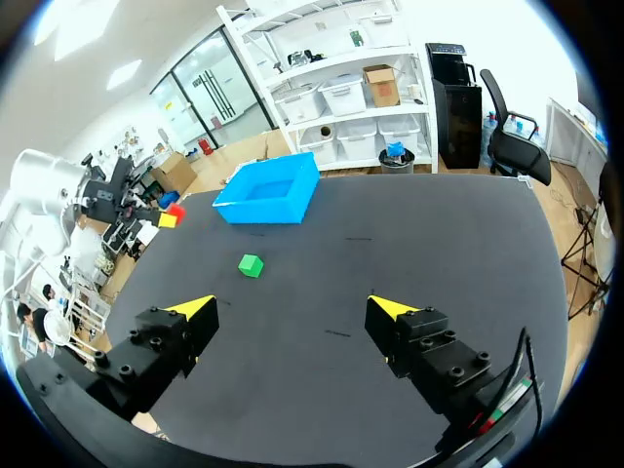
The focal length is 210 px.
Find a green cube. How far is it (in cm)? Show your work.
Position in the image: (252, 263)
Opposite edges: (240, 261), (262, 270)
Size in pixels = √((262 − 240)² + (270 − 261)²) = 24 px
Actual size ≈ 4.3 cm
Distance from the camera = focal length × actual size ÷ size in pixels = 210 × 4.3 ÷ 24 = 37.6 cm
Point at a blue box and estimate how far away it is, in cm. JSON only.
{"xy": [270, 191], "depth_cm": 54.3}
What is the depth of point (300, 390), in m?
0.20
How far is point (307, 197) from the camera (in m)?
0.43
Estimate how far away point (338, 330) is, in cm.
24.9
